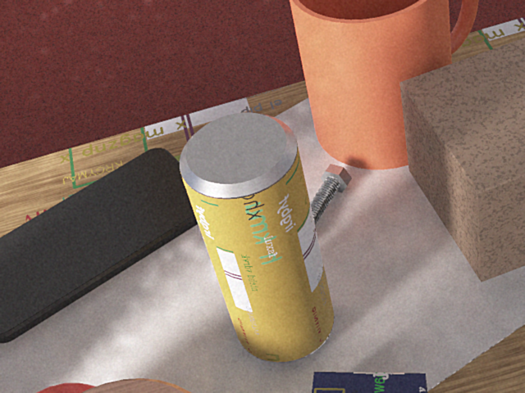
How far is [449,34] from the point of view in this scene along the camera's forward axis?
1.810 ft

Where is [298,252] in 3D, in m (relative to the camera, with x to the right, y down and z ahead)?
(0.016, 0.026, 0.447)

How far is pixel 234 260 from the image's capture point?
44.2cm

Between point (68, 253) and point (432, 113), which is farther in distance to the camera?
point (68, 253)

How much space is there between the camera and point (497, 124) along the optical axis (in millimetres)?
493

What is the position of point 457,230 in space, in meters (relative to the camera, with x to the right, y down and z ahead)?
(0.105, 0.018, 0.524)

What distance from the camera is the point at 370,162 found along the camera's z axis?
58.3cm

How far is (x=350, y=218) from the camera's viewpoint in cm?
56.4

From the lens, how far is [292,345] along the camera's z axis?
0.49m

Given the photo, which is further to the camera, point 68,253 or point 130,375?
point 68,253

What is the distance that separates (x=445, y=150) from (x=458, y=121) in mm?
19

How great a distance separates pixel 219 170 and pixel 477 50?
0.968ft

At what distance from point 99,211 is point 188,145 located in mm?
179

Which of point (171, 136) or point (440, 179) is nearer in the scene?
point (440, 179)

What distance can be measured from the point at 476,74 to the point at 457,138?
0.167 ft

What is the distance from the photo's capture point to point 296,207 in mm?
431

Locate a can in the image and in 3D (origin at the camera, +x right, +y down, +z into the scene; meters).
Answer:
(260, 233), at (-0.001, 0.016, 0.426)

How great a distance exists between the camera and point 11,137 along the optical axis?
182.4 centimetres
